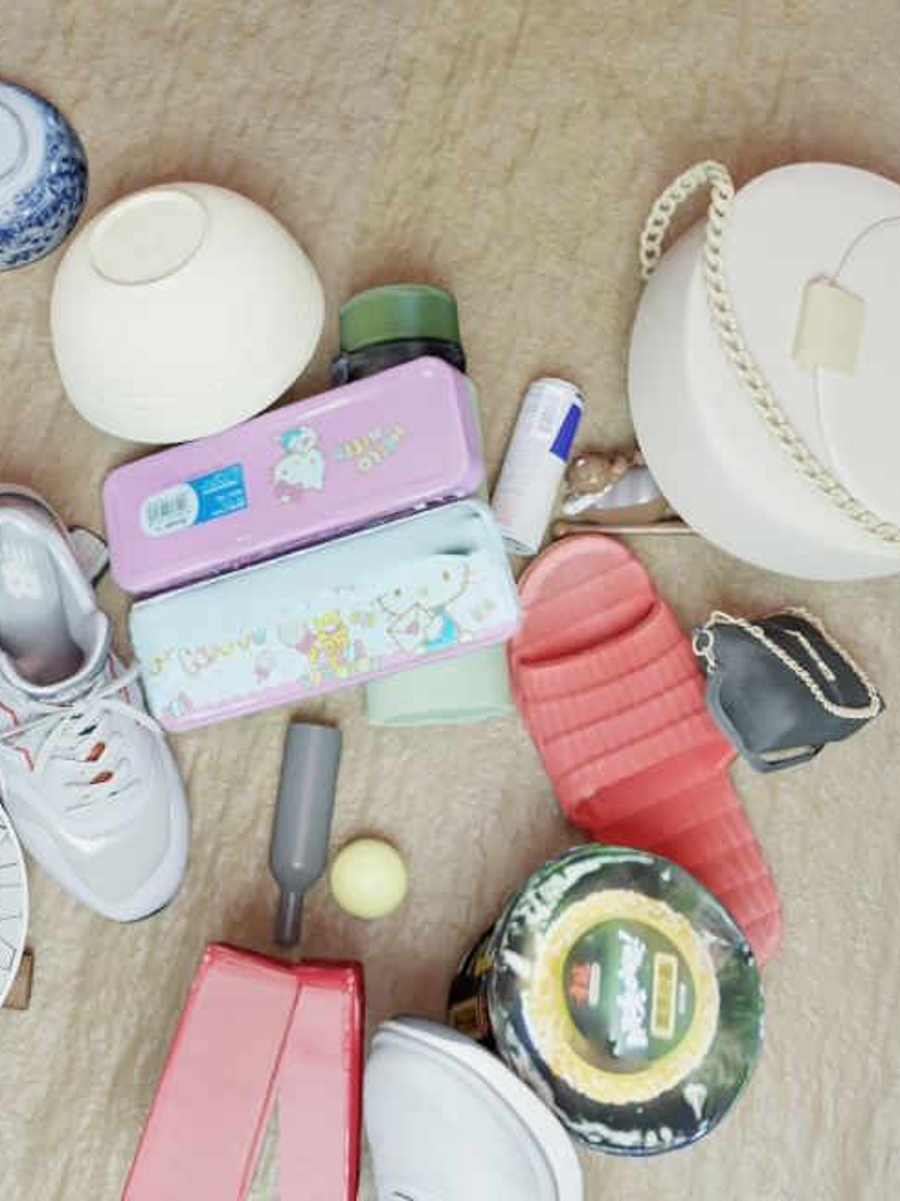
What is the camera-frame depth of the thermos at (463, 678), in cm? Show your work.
Edges: (396, 283), (440, 724)
Physical size across the view: about 23.5 cm
Size in pixels = sqrt((440 - 396)^2 + (724 - 283)^2) = 443 px
Focal length: about 1690 px
Depth = focal length * physical size / size in pixels = 1690 * 23.5 / 443 = 89.7 cm
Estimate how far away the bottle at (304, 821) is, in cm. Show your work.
Edges: (314, 721), (287, 948)
Physical size across the view: about 11.9 cm
Size in pixels = sqrt((314 - 287)^2 + (948 - 721)^2) = 229 px
Depth = focal length * physical size / size in pixels = 1690 * 11.9 / 229 = 87.8 cm
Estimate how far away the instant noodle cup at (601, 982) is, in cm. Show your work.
Edges: (619, 846), (619, 1156)
Physical size across the view: about 15.0 cm
Size in pixels = 1156 - 846 = 310 px
Depth = focal length * physical size / size in pixels = 1690 * 15.0 / 310 = 81.8 cm
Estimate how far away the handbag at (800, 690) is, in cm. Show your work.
Edges: (712, 613), (815, 756)
Physical size across the view: about 9.1 cm
Size in pixels = sqrt((815 - 712)^2 + (756 - 613)^2) = 176 px
Depth = focal length * physical size / size in pixels = 1690 * 9.1 / 176 = 87.4 cm
